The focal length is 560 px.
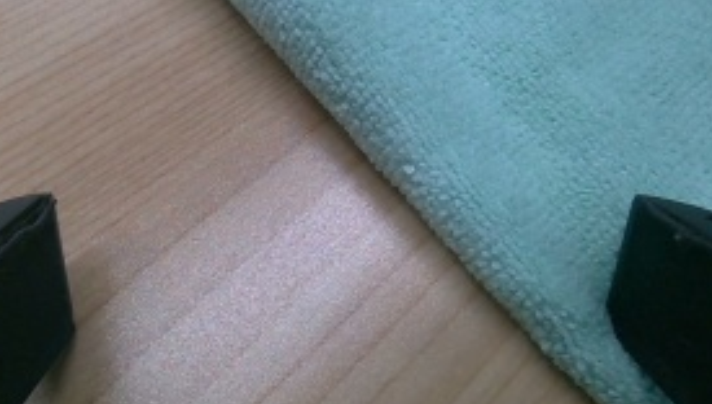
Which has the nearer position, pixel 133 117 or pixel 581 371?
pixel 581 371

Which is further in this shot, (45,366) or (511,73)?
(511,73)

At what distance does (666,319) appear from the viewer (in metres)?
0.078

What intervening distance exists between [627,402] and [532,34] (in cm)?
6.6

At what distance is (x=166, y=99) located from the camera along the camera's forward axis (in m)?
0.112

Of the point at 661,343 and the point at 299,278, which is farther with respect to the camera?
the point at 299,278

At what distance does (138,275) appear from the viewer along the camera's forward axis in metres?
0.096

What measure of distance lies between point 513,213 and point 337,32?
0.139 feet

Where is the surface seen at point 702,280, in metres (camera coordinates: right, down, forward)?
(0.042, 0.010, 0.073)

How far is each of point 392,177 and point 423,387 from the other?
0.119ft

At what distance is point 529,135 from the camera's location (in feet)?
0.325

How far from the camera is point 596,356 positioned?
0.277ft

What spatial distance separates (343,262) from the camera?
101mm

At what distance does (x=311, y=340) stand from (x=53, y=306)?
0.135 feet

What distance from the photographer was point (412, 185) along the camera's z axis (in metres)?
0.095

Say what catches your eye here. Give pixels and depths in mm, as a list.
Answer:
- cloth (583,71): 108 mm

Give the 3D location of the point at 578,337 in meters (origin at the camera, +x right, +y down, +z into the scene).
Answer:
(0.032, 0.020, 0.085)

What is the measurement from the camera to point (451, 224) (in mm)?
92
